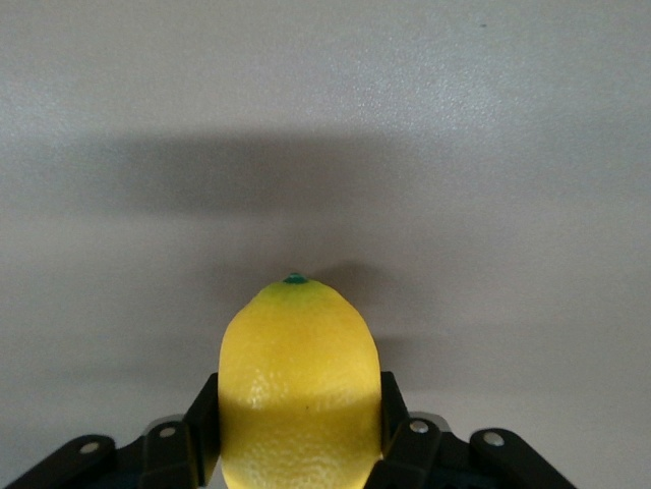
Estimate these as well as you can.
Seen from the camera, the spot at pixel (x=254, y=408) lies at a depth of 12 centimetres.
Seen from the camera, the lemon at (x=298, y=382) lies at a depth of 12 centimetres.
Seen from the camera, the spot at pixel (x=55, y=122) lies at a depth of 15 centimetres.
Seen from the camera, the spot at pixel (x=531, y=33) lies at a depth of 14 centimetres.
